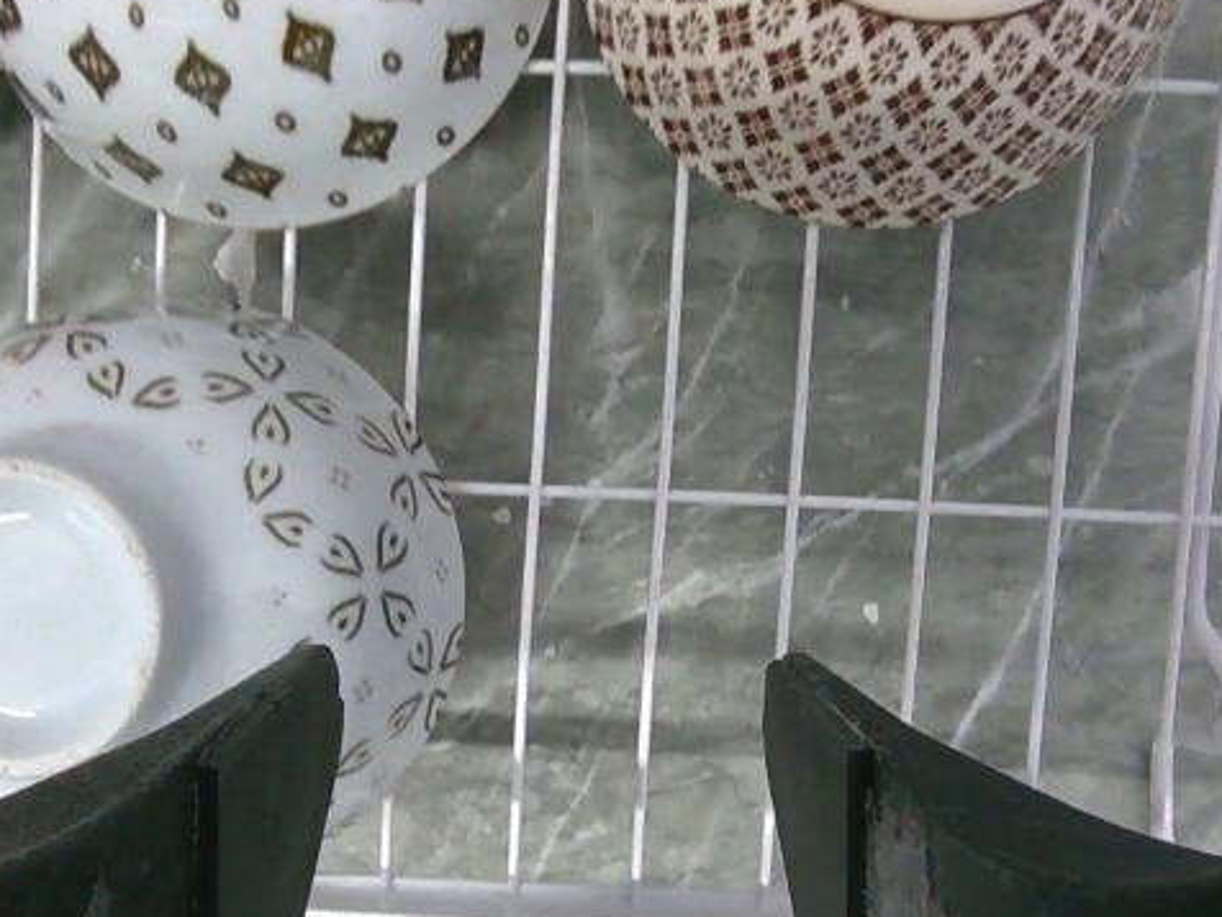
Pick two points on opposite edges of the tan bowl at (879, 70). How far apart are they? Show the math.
Real size ~ 9.0 cm
Edge pixels: (617, 84), (1133, 84)
Size in pixels = 1133 - 617 = 516 px
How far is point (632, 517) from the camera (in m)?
0.247
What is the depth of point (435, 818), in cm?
25.4
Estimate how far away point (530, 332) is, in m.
0.246
